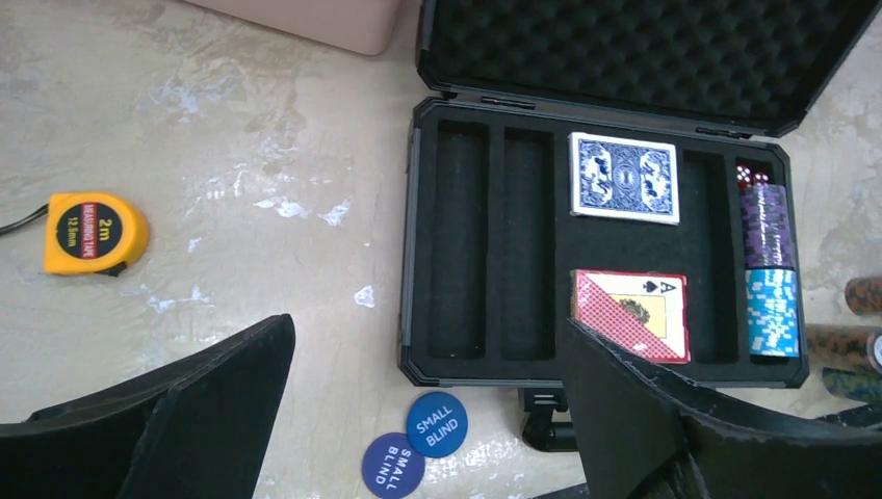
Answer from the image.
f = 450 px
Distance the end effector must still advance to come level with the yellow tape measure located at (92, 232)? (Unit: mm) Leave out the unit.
132
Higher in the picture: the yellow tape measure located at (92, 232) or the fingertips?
the yellow tape measure located at (92, 232)
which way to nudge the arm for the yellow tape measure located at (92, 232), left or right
left
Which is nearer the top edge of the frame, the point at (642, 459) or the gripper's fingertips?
the gripper's fingertips
